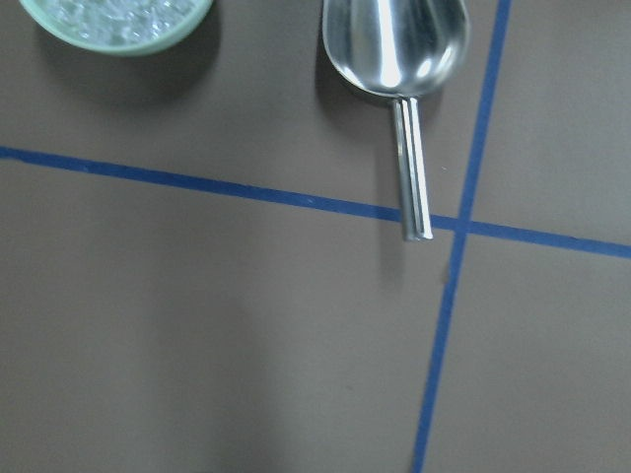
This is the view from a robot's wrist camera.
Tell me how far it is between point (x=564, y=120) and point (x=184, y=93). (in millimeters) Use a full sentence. Point (x=184, y=93) lies at a distance from point (x=564, y=120) of about 291 mm.
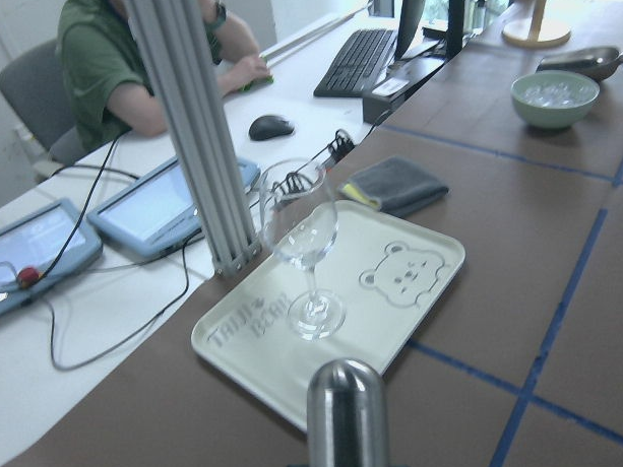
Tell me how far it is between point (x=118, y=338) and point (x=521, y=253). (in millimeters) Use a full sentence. Point (x=521, y=253) lies at a distance from point (x=118, y=338) of about 552 mm.
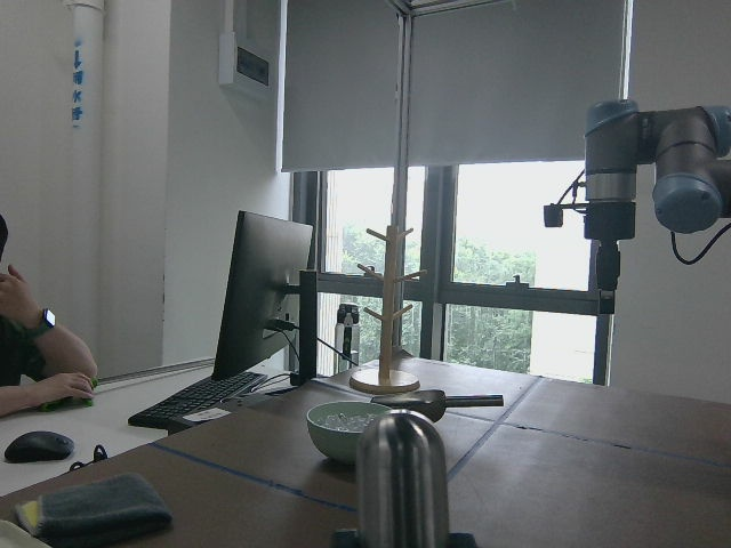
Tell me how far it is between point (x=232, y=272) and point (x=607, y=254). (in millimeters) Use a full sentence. Point (x=607, y=254) lies at a distance from point (x=232, y=272) of about 635 mm.
